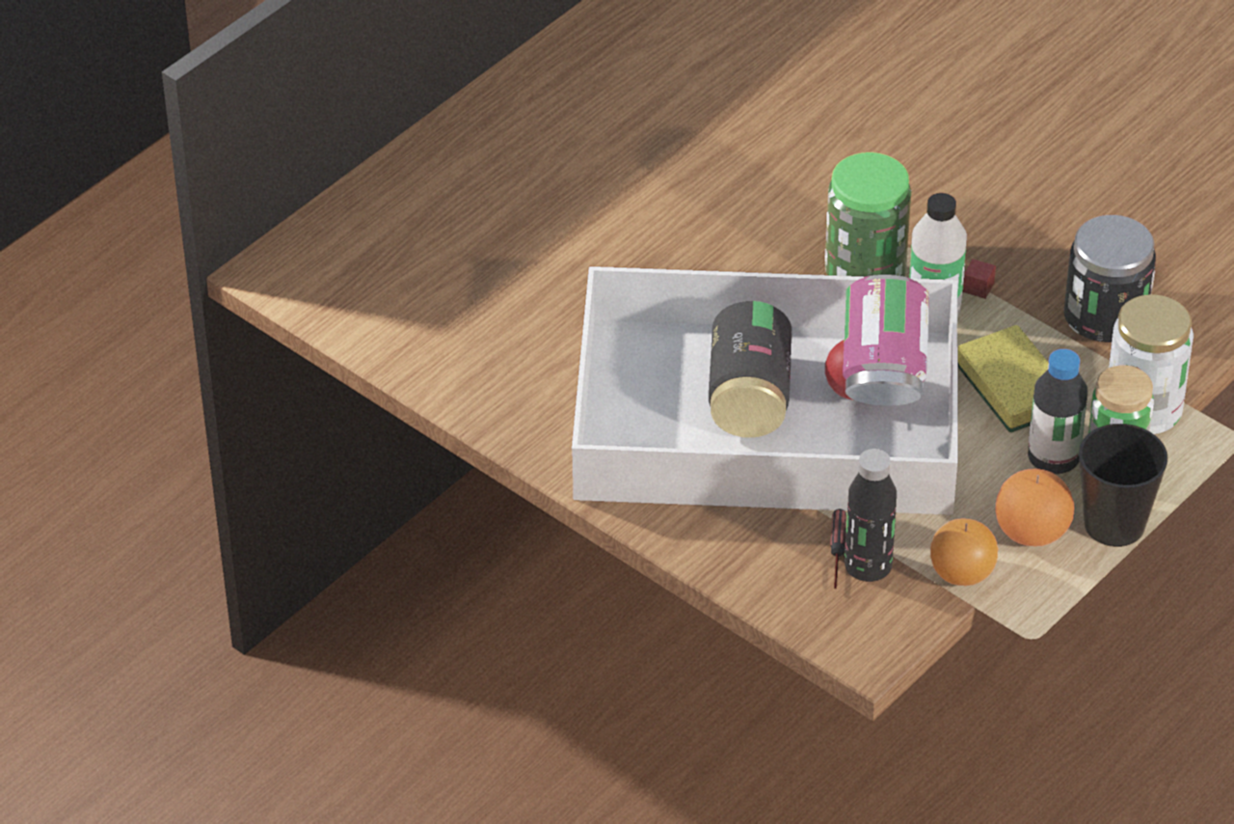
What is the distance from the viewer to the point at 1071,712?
4383 millimetres

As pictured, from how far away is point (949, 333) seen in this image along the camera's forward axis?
3943 mm

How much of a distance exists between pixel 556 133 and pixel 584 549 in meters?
0.611

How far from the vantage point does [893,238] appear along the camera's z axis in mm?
3943

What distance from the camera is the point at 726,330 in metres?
3.854

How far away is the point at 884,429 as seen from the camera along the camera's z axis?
12.651 feet

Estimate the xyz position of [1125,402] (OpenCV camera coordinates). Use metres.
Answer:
(0.499, -0.009, 3.715)

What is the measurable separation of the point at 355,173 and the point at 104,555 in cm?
69.3

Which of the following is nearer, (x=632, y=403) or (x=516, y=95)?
(x=632, y=403)

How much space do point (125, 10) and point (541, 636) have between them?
1.049 m

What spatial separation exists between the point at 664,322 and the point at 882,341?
297 millimetres

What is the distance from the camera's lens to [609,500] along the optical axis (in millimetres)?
3792

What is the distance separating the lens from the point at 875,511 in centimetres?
364.3

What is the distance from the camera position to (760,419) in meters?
3.822

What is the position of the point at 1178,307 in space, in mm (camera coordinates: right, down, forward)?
(563, -105, 3794)

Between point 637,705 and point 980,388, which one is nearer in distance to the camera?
point 980,388

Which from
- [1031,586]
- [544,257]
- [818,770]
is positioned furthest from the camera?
[818,770]
